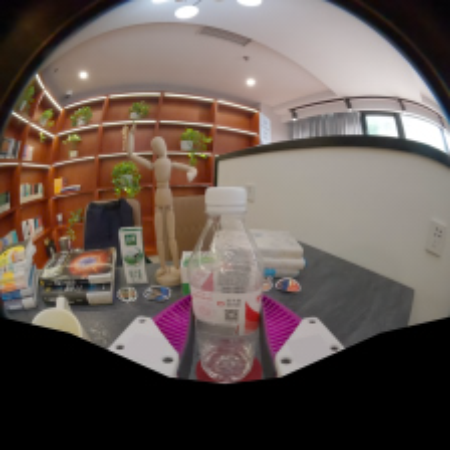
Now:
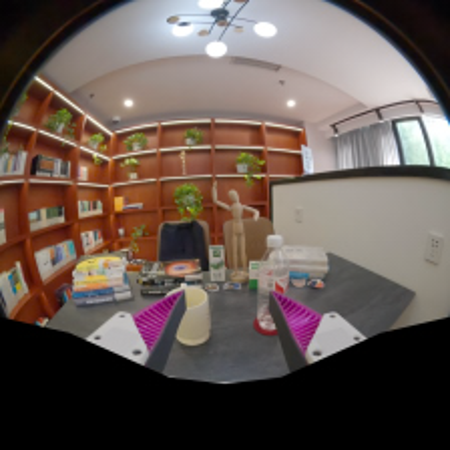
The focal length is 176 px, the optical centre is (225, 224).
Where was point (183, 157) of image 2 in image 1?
[125, 132]
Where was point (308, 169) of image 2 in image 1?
[265, 140]
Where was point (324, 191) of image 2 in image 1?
[286, 164]
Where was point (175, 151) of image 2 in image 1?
[118, 126]
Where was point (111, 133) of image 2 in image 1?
[61, 109]
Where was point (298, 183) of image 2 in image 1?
[251, 155]
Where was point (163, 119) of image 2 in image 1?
[112, 92]
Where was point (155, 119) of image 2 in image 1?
[105, 92]
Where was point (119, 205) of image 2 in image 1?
[58, 188]
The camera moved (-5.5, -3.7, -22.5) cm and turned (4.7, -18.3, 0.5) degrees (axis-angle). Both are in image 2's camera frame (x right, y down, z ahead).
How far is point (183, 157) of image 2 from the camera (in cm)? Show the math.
In image 1: (125, 132)
Lens distortion: too large to triangulate
Estimated depth ≈ 233.5 cm
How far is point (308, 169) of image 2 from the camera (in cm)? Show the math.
In image 1: (265, 140)
Lens distortion: too large to triangulate
Estimated depth ≈ 103.0 cm
